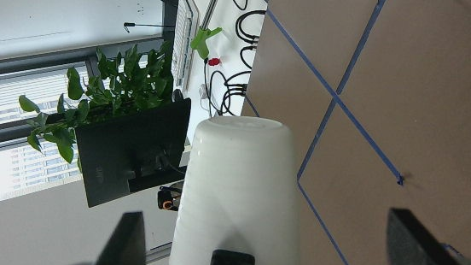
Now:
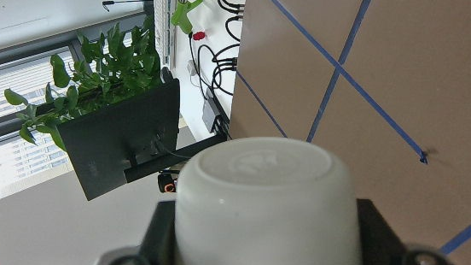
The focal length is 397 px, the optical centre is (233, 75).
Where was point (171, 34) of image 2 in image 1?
[188, 58]
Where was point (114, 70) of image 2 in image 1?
[126, 89]
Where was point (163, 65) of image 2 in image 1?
[176, 87]
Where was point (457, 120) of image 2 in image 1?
[430, 149]
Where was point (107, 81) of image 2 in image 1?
[119, 99]
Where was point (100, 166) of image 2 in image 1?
[106, 173]
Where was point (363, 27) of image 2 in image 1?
[359, 63]
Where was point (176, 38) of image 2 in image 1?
[192, 62]
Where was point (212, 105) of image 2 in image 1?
hidden
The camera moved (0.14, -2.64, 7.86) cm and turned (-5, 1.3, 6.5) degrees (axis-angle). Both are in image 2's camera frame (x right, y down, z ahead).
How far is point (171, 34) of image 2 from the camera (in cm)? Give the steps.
Match in image 1: (188, 58)
Lens distortion: small
Corrected for the turn = (188, 58) rotated by (5, -1.3, -6.5) degrees = (175, 29)
Shift in y = 29 - 34 = -5 px, too small to triangulate
Depth: about 140.4 cm
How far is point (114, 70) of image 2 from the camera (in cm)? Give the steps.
Match in image 1: (126, 89)
Lens distortion: small
Corrected for the turn = (126, 89) rotated by (5, -1.3, -6.5) degrees = (117, 67)
Shift in x = 117 - 114 = 3 px, too small to triangulate
Depth: about 302.5 cm
